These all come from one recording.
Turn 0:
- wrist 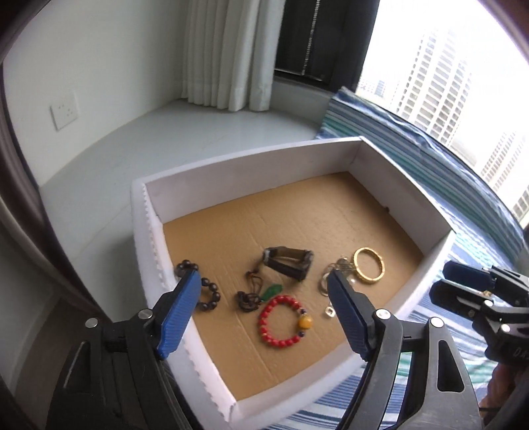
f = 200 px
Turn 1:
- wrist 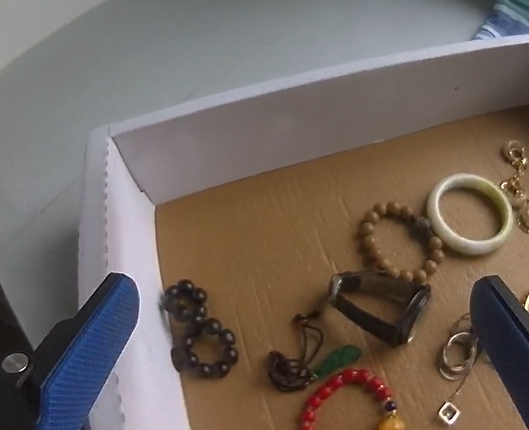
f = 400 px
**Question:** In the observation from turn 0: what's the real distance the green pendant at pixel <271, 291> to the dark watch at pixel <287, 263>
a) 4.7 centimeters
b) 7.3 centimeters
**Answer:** a

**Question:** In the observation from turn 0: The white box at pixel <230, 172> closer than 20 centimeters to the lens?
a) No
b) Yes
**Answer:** a

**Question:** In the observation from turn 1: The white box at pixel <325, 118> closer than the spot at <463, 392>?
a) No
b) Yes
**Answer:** a

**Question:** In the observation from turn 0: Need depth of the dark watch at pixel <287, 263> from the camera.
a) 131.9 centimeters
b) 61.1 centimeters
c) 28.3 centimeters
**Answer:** c

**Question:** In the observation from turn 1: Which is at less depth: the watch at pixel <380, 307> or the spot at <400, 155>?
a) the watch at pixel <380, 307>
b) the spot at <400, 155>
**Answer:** a

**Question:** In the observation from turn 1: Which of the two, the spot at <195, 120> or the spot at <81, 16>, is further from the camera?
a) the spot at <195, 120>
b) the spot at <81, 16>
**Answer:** b

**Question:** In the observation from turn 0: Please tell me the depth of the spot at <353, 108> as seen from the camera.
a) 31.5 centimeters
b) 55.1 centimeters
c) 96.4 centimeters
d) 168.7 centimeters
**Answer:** b

